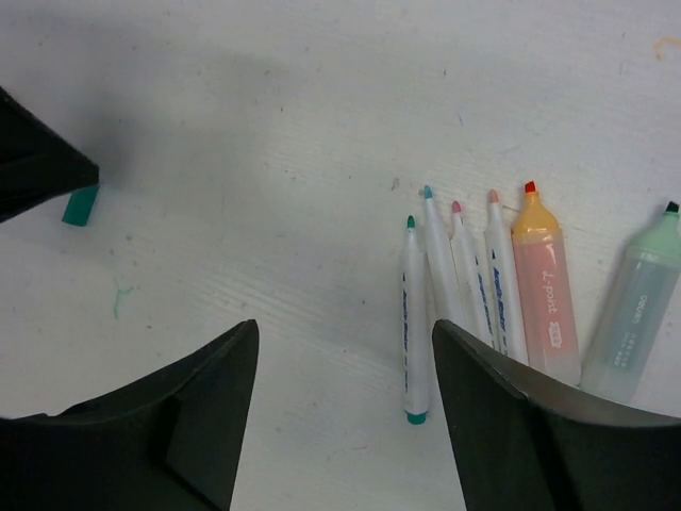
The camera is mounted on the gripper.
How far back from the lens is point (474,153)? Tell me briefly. 22.3 centimeters, roughly.
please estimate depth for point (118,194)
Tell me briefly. 26.5 centimeters.
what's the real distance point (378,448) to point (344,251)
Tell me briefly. About 11.4 centimeters apart.
